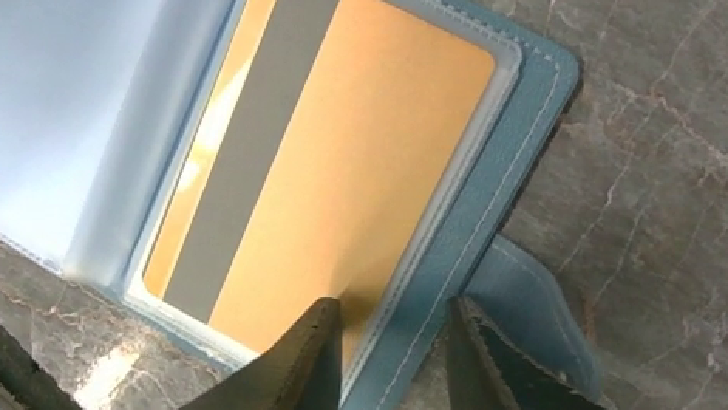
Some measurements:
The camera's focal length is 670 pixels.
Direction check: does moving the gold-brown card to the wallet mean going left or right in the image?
left

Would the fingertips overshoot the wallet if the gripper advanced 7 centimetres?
yep

